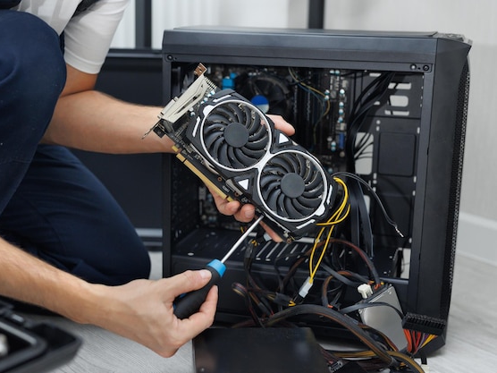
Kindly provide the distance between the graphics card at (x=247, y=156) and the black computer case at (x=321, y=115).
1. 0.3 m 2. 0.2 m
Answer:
1. 0.3 m
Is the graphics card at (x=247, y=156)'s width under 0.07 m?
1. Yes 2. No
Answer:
2. No
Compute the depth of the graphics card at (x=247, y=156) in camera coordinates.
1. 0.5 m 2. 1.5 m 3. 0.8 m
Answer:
2. 1.5 m
